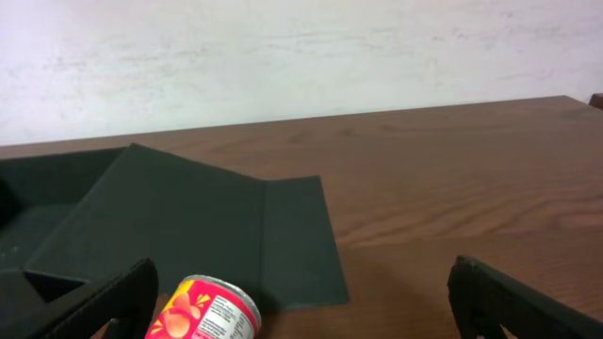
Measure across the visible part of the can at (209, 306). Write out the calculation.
Actual size: about 6.1 cm
Endpoints: (164, 306), (256, 306)
Size in the image = 256 - 164 = 92 px
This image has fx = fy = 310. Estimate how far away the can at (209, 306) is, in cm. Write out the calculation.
Distance from the camera = focal length * actual size / size in the image = 310 * 6.1 / 92 = 20.6 cm
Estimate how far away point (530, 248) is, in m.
0.297
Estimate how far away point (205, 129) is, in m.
0.606
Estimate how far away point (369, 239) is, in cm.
32.4
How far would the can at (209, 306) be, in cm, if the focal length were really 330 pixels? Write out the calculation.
Distance from the camera = focal length * actual size / size in the image = 330 * 6.1 / 92 = 21.9 cm
